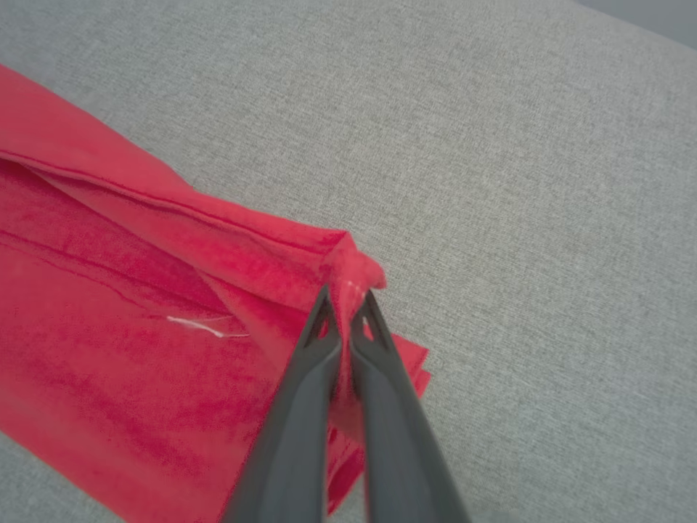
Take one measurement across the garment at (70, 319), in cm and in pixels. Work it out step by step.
Physical span ≈ 15.0 cm
Edges: (9, 436), (155, 158)
Span in the image = √((155 − 9)² + (436 − 158)²) = 314 px
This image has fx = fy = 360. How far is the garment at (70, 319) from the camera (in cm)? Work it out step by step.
Distance = focal length × physical span / span in the image = 360 × 15.0 / 314 = 17.2 cm
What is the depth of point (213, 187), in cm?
18.6
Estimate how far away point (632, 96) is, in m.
0.21
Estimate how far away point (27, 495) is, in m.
0.16
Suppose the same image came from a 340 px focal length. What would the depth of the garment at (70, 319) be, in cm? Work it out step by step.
Distance = focal length × physical span / span in the image = 340 × 15.0 / 314 = 16.2 cm
